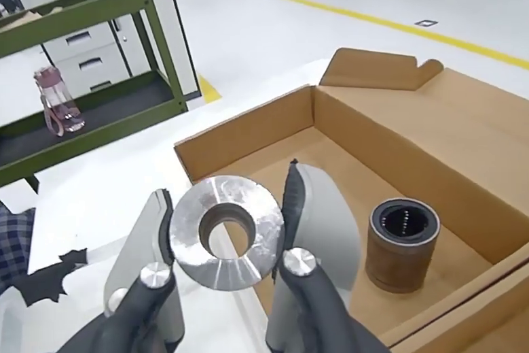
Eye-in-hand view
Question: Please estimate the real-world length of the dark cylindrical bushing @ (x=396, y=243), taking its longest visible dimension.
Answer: 0.083 metres end to end.

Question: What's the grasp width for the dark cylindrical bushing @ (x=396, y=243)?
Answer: Around 0.050 metres across.

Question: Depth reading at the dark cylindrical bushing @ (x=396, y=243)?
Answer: 0.245 metres.

